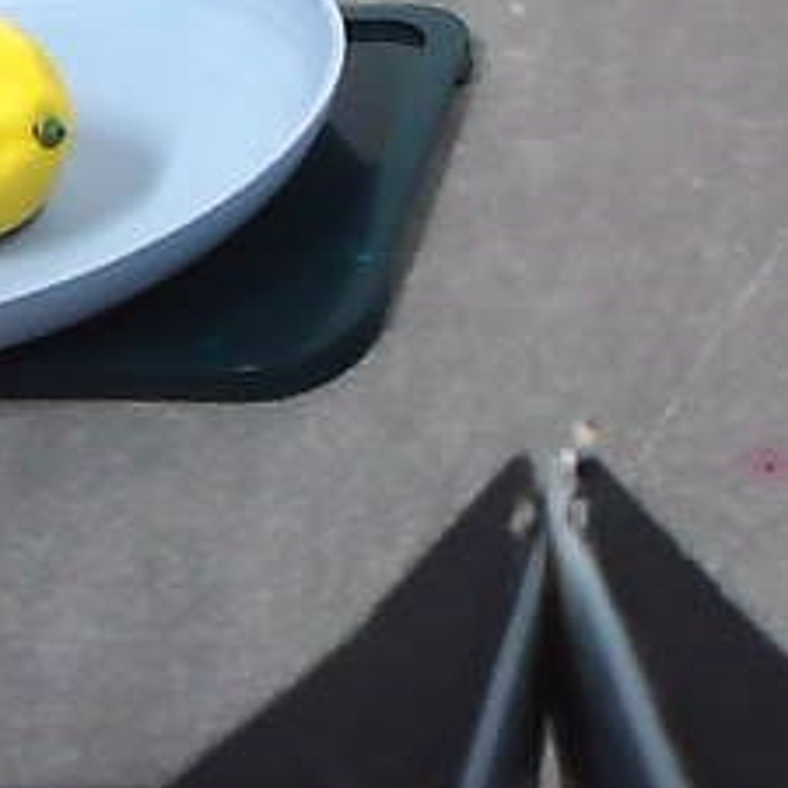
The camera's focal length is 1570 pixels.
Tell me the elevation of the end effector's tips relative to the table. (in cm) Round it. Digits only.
12

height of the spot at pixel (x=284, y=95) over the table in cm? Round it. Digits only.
2

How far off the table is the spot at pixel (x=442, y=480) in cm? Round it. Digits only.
0

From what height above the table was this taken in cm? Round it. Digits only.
21

